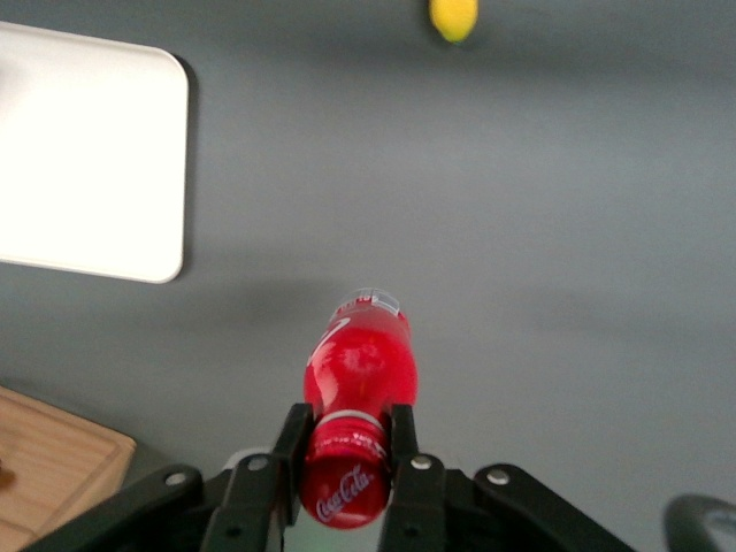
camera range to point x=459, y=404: 586 millimeters
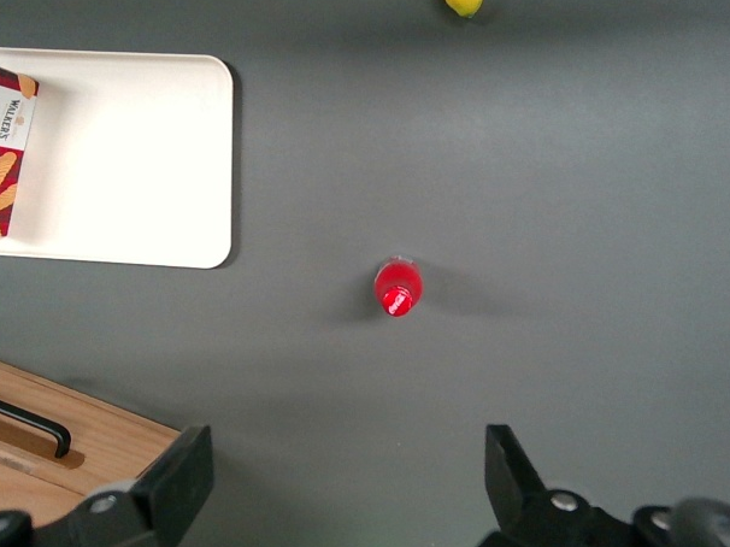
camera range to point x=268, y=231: 599 millimeters
